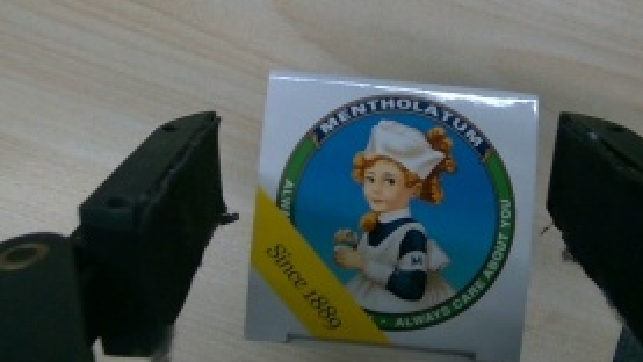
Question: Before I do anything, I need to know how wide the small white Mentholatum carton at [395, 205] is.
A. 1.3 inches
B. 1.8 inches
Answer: B

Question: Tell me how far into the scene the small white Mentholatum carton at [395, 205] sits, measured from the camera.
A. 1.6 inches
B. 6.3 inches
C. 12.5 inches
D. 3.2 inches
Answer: D

